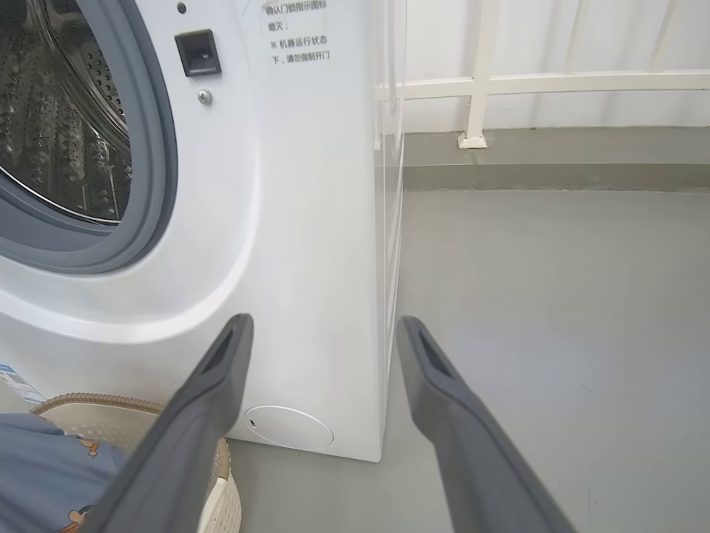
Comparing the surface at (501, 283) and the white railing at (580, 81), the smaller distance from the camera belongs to the surface at (501, 283).
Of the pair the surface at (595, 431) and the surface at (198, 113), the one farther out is the surface at (595, 431).
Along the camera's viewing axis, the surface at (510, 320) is 0.624 meters out.
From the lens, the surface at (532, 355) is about 0.568 meters away.
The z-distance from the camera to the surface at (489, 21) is 0.812 meters.
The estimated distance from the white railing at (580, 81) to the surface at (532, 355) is 0.720 meters.
